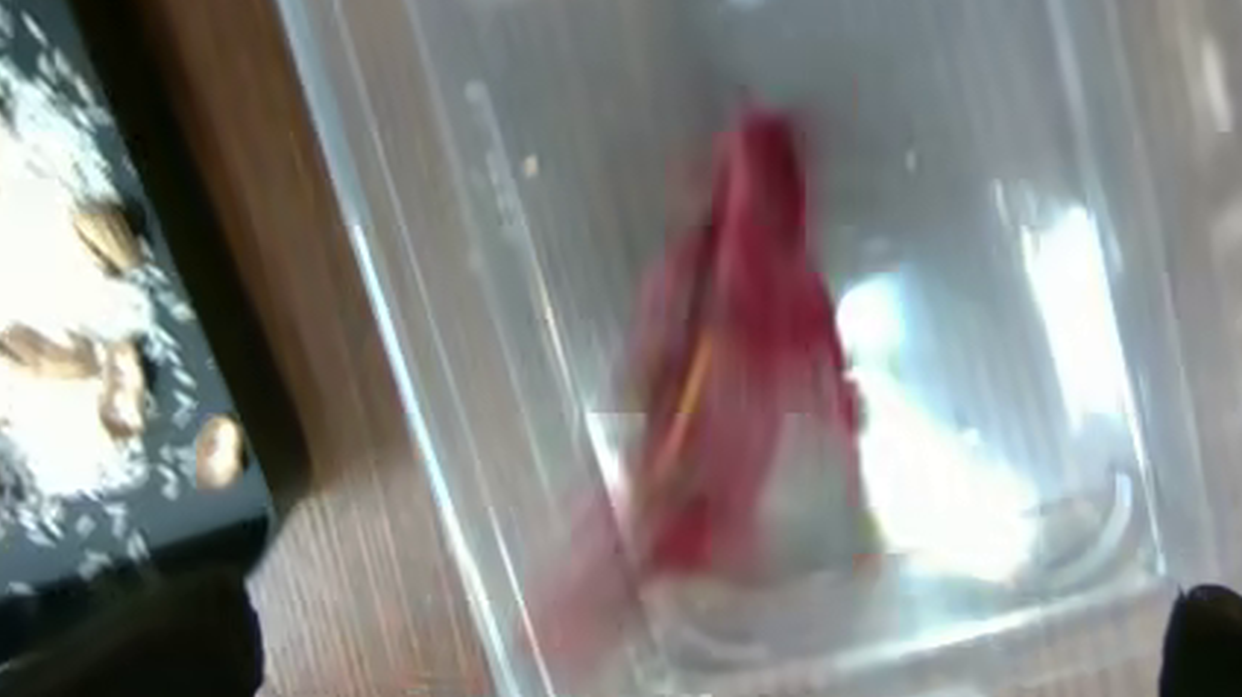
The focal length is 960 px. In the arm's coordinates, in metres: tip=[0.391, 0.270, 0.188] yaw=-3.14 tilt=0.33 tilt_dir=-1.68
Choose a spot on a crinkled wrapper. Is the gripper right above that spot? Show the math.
Crinkled wrapper: pixel (742, 385)
Going straight down, the gripper lands at: (687, 317)
Gap right in the image ≈ 0.017 m
Gap up in the image ≈ -0.020 m
Image right, in the arm's axes = (cos(yaw), sin(yaw)) = (cos(-3.14), sin(-3.14)) = (-1.000, -0.002)
Image up, in the arm's axes = (-sin(yaw), cos(yaw)) = (0.002, -1.000)
Move = gap right × image right + gap up × image up = 0.017 × (-1.000, -0.002) + (-0.020) × (0.002, -1.000) = (-0.017, 0.020) m
Target = tip + move = (0.391, 0.270) + (-0.017, 0.020) = (0.374, 0.290) m
Distance to move = √((-0.017)² + 0.020²) = 0.026 m
Lined up (within 0.02 m)? 0.026 ≥ 0.02, so no
